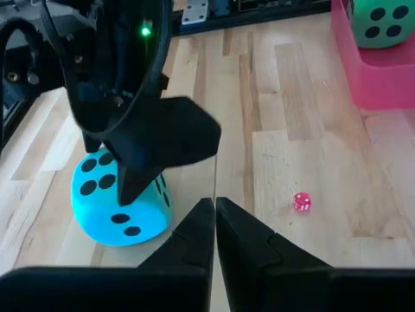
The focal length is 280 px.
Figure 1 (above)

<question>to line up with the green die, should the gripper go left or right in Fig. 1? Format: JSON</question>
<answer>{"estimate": "right"}</answer>
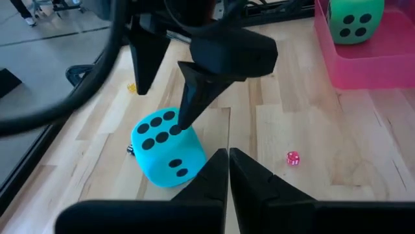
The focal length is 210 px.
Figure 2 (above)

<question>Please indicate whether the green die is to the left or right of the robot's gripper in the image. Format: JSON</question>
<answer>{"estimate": "right"}</answer>
